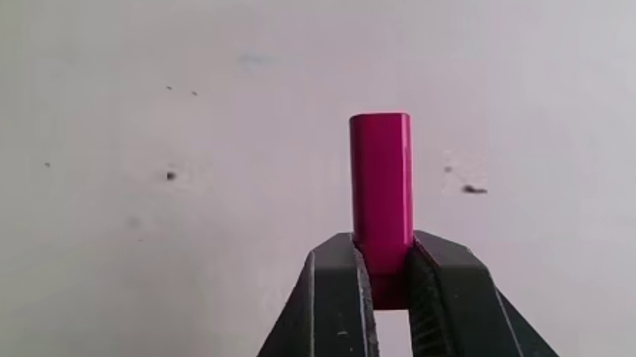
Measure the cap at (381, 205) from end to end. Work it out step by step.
Real size ≈ 3.2 cm
Edges: (380, 115), (384, 307)
Size in the image = √((384 - 380)² + (307 - 115)²) = 192 px
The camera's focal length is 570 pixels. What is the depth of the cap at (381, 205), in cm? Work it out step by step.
Depth = focal length × real size / size in the image = 570 × 3.2 / 192 = 9.5 cm
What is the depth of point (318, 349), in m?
0.066
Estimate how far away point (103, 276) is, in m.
0.124
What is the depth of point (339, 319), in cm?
7.0
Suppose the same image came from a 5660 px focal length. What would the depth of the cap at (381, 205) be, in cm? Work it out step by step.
Depth = focal length × real size / size in the image = 5660 × 3.2 / 192 = 94.3 cm
